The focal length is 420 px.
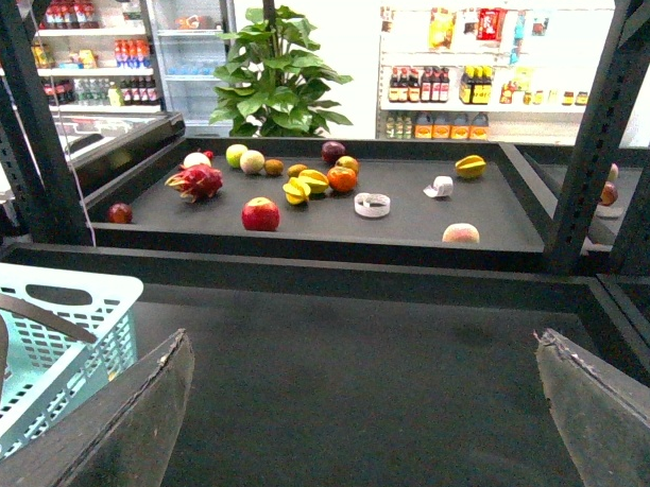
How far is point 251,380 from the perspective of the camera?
0.655 meters

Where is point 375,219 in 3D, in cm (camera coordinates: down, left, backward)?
(-6.4, -13.1, -110.8)

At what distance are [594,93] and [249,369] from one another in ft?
2.246

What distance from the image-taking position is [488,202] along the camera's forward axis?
118.4 cm

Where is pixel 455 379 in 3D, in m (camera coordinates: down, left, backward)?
(0.210, -0.201, -0.652)

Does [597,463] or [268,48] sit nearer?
[597,463]

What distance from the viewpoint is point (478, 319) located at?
76.2cm

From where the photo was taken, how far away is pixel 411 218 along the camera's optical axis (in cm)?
111.1

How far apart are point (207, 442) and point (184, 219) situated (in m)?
0.669

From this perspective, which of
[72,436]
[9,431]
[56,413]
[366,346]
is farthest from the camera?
[366,346]

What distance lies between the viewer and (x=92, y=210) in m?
1.030

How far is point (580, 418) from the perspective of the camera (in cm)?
8.4

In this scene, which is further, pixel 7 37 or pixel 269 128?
pixel 269 128

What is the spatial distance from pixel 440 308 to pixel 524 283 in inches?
6.10

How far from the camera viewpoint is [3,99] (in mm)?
779

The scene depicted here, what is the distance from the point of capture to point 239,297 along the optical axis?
0.829 meters

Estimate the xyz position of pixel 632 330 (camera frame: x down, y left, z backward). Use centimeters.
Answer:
(13.5, -47.8, -65.4)

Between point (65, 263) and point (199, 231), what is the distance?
11.03 inches

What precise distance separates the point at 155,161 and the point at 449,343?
3.406ft

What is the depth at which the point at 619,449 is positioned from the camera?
7.5 centimetres

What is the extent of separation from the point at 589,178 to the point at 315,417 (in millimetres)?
580

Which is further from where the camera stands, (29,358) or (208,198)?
(208,198)

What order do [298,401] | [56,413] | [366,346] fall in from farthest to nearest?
[366,346] > [298,401] > [56,413]
